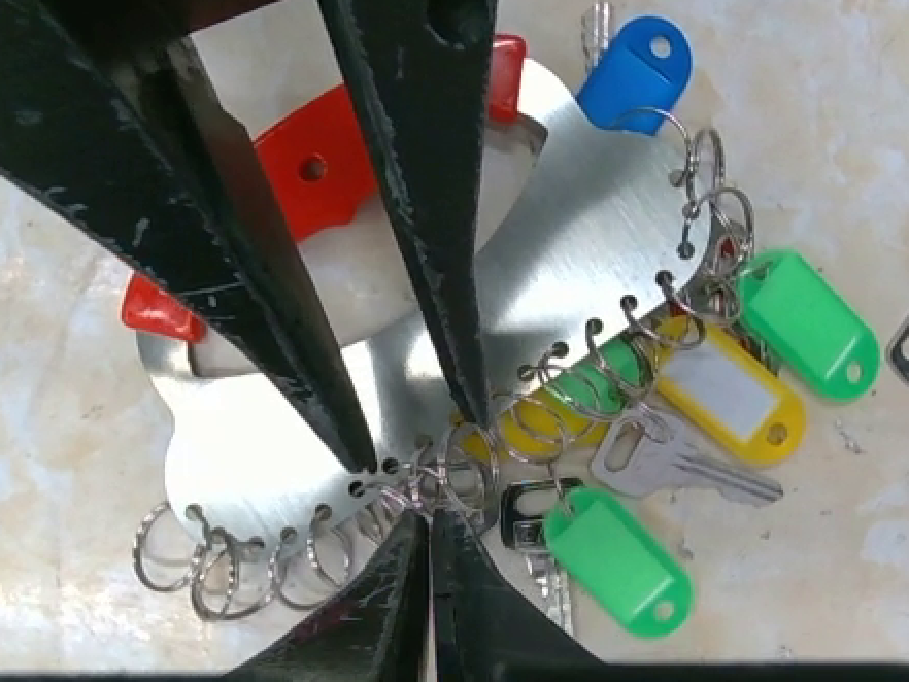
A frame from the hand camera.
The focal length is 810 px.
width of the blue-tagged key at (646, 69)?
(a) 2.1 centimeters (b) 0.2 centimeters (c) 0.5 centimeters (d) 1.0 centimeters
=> a
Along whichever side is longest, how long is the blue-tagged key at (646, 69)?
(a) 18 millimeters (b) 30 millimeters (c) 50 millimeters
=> b
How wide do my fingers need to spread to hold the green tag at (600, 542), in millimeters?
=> 22 millimeters
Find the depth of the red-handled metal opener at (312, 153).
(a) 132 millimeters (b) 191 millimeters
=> b
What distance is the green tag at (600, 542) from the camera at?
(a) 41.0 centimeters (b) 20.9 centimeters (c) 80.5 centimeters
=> b
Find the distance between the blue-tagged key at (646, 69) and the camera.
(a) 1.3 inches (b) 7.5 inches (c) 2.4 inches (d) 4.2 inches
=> b
